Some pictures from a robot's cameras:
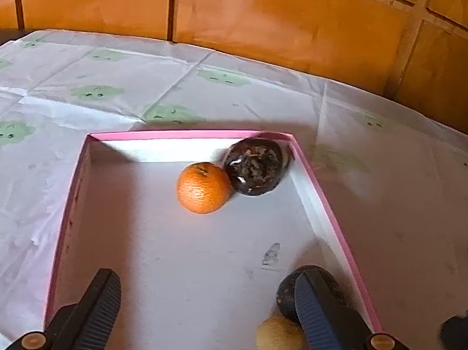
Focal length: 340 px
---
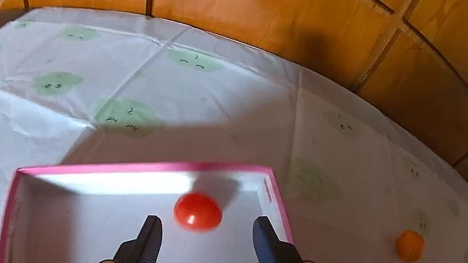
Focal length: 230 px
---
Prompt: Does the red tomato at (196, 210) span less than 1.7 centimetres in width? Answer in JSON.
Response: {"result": false}

